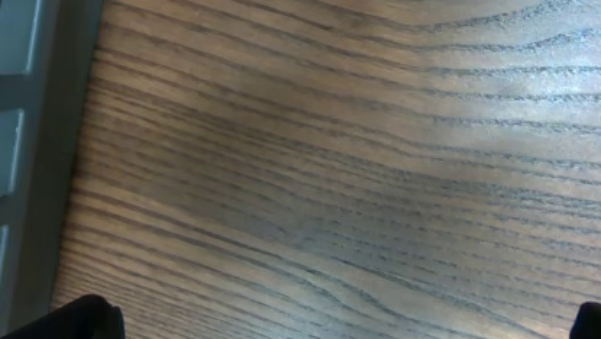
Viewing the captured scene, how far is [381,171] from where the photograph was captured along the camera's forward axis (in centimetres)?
16.5

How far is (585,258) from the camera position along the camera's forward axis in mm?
154

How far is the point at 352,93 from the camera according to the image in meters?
0.16

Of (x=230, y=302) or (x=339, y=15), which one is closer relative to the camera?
(x=339, y=15)

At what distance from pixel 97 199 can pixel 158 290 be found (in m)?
0.04

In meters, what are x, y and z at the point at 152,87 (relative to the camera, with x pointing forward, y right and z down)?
(0.179, -0.054, -0.030)

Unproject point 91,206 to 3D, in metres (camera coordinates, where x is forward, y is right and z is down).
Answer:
(0.197, -0.083, 0.015)

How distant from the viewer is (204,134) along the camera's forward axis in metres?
0.18

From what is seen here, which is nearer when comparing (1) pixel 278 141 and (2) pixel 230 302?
(1) pixel 278 141

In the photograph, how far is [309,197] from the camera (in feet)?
0.57

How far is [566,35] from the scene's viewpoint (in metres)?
0.14

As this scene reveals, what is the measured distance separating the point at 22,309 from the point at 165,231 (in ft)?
0.20

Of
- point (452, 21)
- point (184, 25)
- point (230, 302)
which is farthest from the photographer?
point (230, 302)

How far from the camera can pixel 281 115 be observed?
0.17 m

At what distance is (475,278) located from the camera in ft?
0.54

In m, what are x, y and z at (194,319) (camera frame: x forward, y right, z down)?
(0.198, -0.043, 0.061)

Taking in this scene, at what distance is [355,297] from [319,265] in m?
0.02

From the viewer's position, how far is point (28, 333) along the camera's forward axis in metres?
0.08

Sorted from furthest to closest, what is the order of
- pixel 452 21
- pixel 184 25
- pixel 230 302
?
pixel 230 302
pixel 184 25
pixel 452 21

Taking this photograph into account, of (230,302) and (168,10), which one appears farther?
(230,302)

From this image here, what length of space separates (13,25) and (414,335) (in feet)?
0.53

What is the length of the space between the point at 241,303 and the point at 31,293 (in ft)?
0.27

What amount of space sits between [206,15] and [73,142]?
7.3cm
